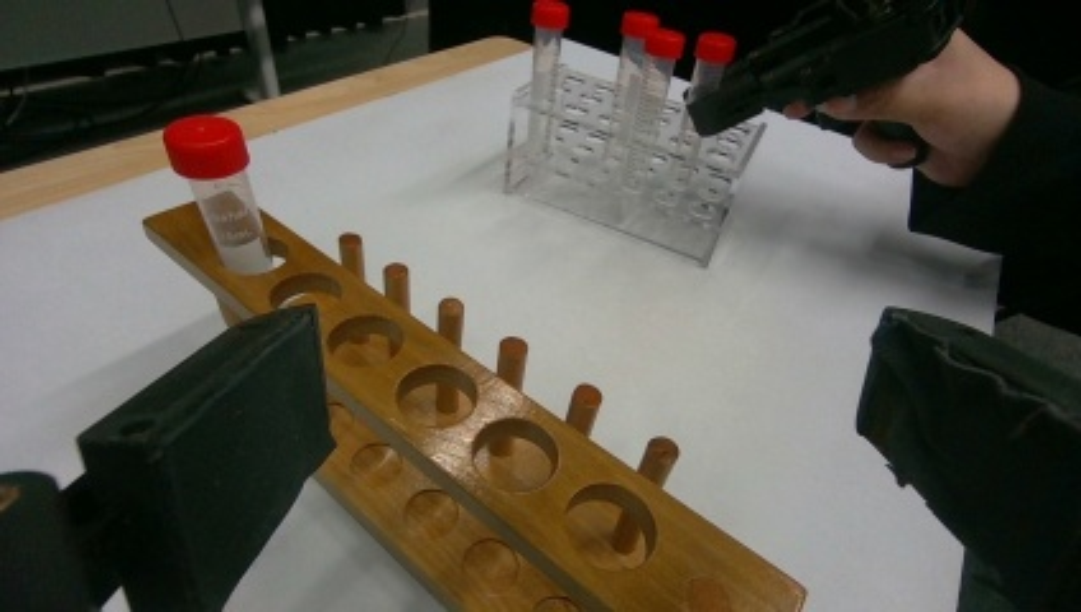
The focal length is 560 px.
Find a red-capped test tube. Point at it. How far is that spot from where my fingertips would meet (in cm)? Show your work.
Where the fingertips would meet: at (587, 343), depth ≈ 11.4 cm
Red-capped test tube: at (205, 136), depth ≈ 15.9 cm
Forward = object depth − fingertip depth = 15.9 − 11.4 = 4.5 cm
Right of the fingertips ≈ -10.7 cm
Down from the fingertips ≈ -5.7 cm
Distance = √(forward² + right² + down²) = √(4.5² + (-10.7)² + (-5.7)²) = 12.9 cm
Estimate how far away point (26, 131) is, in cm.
152.6
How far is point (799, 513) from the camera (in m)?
0.238
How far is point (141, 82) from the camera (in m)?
1.818
